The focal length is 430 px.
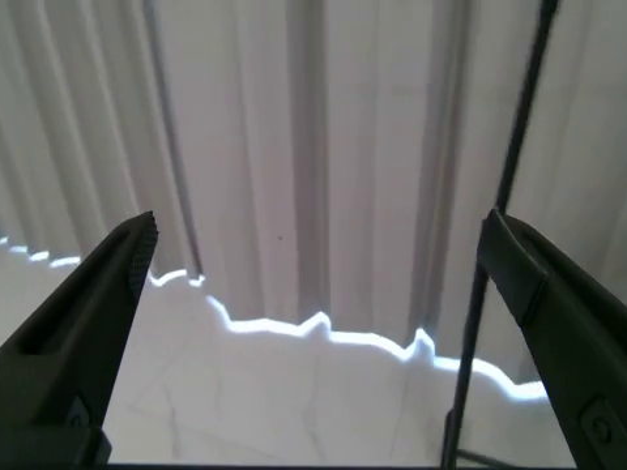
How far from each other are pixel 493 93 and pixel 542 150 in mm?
168

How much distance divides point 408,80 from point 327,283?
66.5cm

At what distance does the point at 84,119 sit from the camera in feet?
4.78

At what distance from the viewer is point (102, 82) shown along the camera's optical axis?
1351 mm

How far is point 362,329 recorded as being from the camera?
4.666 ft

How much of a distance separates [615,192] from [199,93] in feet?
3.44

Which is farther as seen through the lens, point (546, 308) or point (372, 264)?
point (372, 264)

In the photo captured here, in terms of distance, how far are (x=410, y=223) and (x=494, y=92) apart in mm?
390

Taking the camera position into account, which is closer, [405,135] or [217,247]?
[405,135]

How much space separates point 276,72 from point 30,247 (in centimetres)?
153.4

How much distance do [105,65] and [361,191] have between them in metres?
0.92

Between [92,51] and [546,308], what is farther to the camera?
[92,51]

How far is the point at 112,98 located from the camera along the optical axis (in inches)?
53.98

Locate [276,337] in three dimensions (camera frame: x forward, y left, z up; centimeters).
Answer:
(146.8, 13.0, -35.8)

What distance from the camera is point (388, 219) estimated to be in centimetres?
120.3

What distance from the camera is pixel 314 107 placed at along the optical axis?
1.12m

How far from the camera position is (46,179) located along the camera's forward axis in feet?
5.42

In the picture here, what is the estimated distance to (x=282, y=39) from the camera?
1036 mm

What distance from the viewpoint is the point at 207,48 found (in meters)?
1.11

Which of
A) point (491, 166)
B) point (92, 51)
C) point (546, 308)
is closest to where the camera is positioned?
point (546, 308)

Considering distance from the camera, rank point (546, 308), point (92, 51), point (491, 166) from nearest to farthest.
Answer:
point (546, 308) < point (491, 166) < point (92, 51)

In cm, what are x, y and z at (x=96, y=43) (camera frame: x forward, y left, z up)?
(129.4, 69.0, 60.8)

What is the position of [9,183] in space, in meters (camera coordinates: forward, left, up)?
(1.722, 1.303, 0.222)
